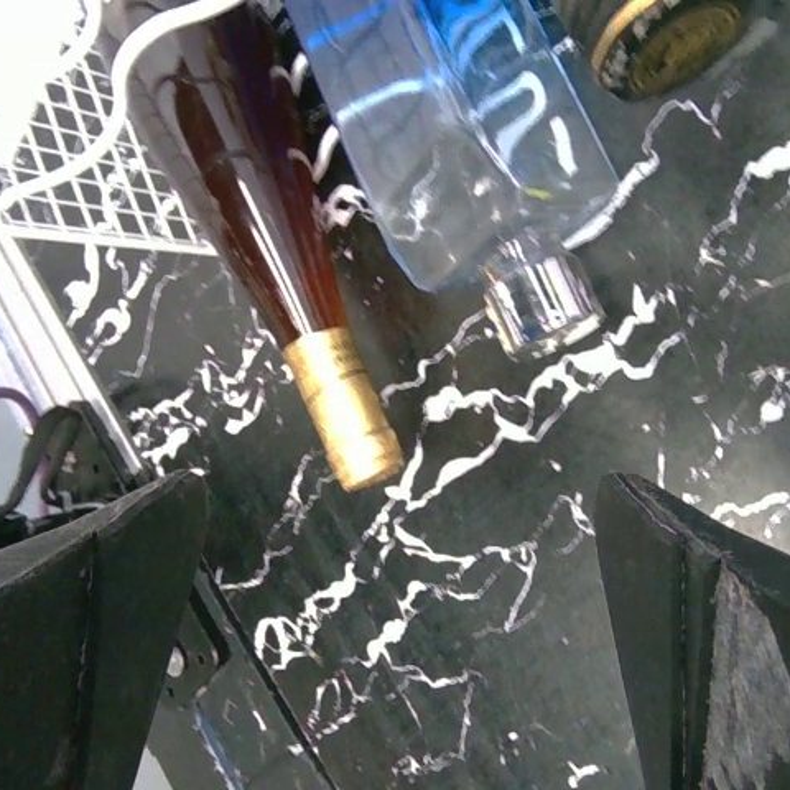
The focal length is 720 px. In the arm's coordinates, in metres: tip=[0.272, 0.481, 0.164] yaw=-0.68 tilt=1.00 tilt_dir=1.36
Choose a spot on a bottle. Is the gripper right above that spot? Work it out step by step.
Bottle: at (474, 148)
Going straight down, the gripper lands at: (629, 440)
Gap right in the image ≈ -0.022 m
Gap up in the image ≈ 0.093 m
Image right, in the arm's axes = (cos(yaw), sin(yaw)) = (cos(-0.68), sin(-0.68)) = (0.778, -0.629)
Image up, in the arm's axes = (-sin(yaw), cos(yaw)) = (0.629, 0.778)
Move = gap right × image right + gap up × image up = -0.022 × (0.778, -0.629) + 0.093 × (0.629, 0.778) = (0.041, 0.086) m
Target = tip + move = (0.272, 0.481) + (0.041, 0.086) = (0.313, 0.567) m
Distance to move = √(0.041² + 0.086²) = 0.095 m
Lined up (within 0.02 m)? 0.095 ≥ 0.02, so no
